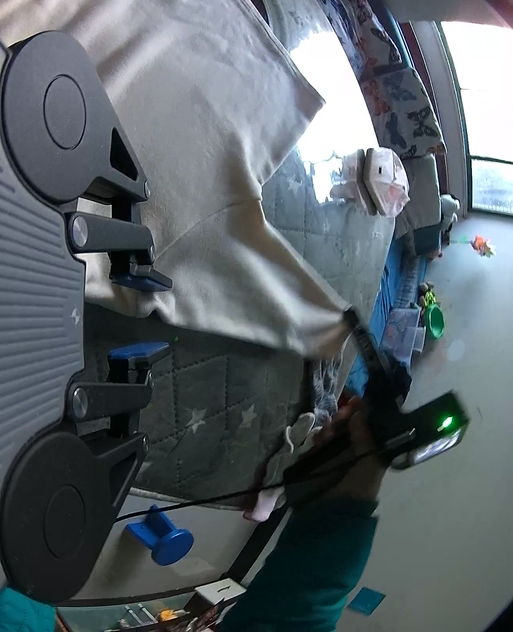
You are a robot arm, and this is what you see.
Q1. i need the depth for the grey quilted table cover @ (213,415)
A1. 241 mm from the camera.

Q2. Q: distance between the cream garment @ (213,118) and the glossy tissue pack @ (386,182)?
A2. That's roughly 373 mm.

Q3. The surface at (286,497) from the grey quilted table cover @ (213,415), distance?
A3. They're about 115 mm apart.

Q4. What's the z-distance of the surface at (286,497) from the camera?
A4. Its depth is about 247 mm.

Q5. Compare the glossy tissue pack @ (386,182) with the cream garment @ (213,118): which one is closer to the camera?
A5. It's the cream garment.

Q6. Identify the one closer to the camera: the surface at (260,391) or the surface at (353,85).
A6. The surface at (260,391), it seems.

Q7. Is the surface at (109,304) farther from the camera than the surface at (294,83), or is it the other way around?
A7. I'd go with the surface at (294,83).

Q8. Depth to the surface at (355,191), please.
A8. 411 mm from the camera.

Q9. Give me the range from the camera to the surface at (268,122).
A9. It's about 225 mm away.

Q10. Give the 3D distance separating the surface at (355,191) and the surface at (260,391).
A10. 343 mm or so.

